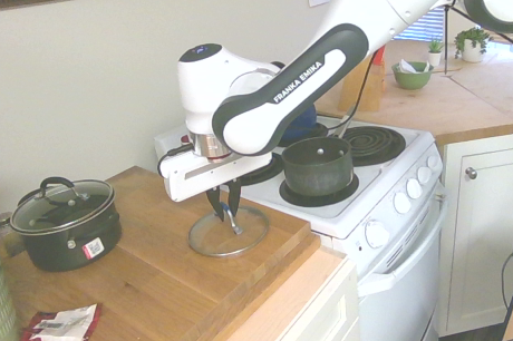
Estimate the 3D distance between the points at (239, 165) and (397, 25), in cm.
39.1
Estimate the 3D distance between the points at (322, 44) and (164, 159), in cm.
34.7
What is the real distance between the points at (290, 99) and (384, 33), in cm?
15.7
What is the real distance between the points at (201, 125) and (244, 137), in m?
0.135
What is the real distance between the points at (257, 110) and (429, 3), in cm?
27.4
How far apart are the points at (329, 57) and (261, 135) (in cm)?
14.5
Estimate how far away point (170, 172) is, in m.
0.739
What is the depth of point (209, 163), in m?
0.778
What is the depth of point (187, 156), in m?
0.757
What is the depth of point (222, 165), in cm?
79.4
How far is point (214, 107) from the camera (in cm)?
70.3
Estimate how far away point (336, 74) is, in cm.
59.6
